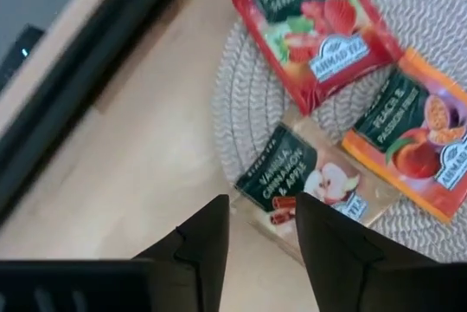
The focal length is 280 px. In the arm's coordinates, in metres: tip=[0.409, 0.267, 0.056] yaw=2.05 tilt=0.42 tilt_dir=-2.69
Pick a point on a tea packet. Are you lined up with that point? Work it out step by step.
Tea packet: at (428, 137)
Where the gripper would land: (258, 200)
Error right in the image ~ 0.089 m
Error up in the image ~ 0.033 m
Image right, in the arm's axes = (cos(yaw), sin(yaw)) = (cos(2.05), sin(2.05)) = (-0.461, 0.887)
Image up, in the arm's axes = (-sin(yaw), cos(yaw)) = (-0.887, -0.461)
Move = error right * image right + error up * image up = 0.089 * (-0.461, 0.887) + 0.033 * (-0.887, -0.461) = (-0.070, 0.064) m
Goal = tip + move = (0.409, 0.267) + (-0.070, 0.064) = (0.339, 0.331) m
Length of the move = sqrt((-0.070)**2 + 0.064**2) = 0.095 m
Lined up (within 0.02 m)? 0.095 >= 0.02, so no
